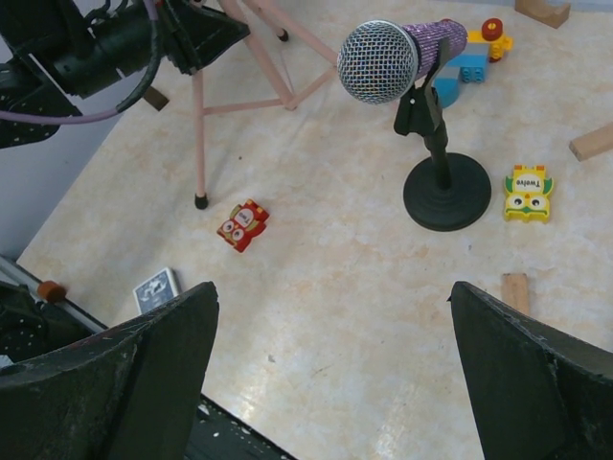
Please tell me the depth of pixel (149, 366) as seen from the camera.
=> ~0.098 m
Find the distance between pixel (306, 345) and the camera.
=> ~0.513 m
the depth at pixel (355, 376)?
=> ~0.474 m
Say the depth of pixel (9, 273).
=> ~0.782 m
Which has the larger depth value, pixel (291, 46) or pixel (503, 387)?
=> pixel (291, 46)
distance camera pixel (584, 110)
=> ~0.496 m
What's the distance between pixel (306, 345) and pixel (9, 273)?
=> ~0.597 m
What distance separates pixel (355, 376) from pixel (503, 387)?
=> ~0.398 m
